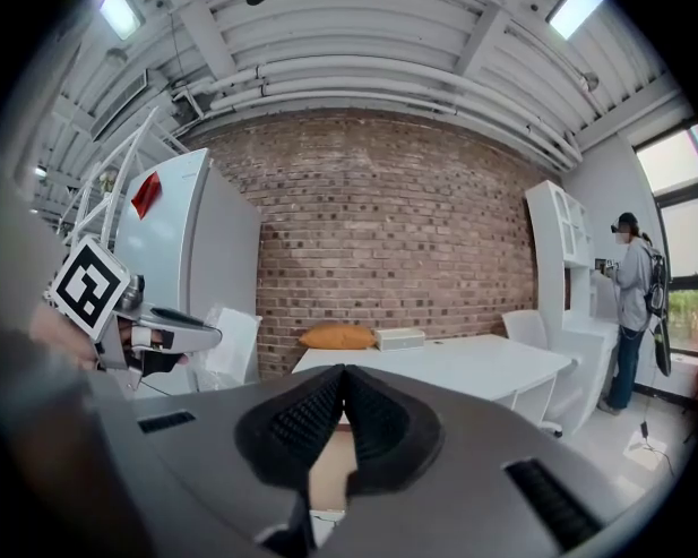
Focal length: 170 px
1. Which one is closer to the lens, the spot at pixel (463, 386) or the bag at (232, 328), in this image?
The nearer one is the bag at (232, 328).
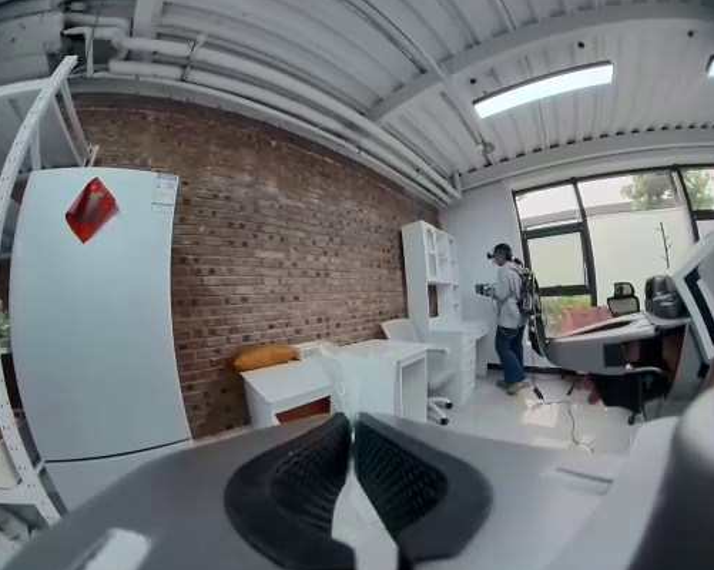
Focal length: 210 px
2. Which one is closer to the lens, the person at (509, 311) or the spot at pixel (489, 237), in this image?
The nearer one is the person at (509, 311).
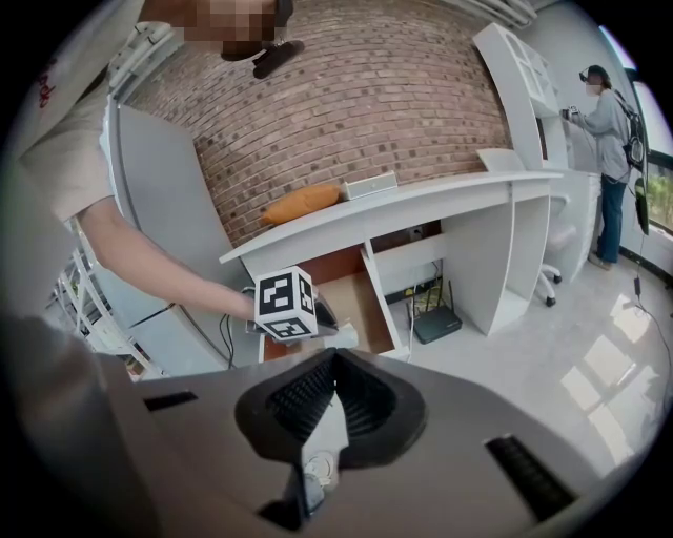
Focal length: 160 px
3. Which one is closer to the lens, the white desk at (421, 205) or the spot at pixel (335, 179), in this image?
The nearer one is the white desk at (421, 205).
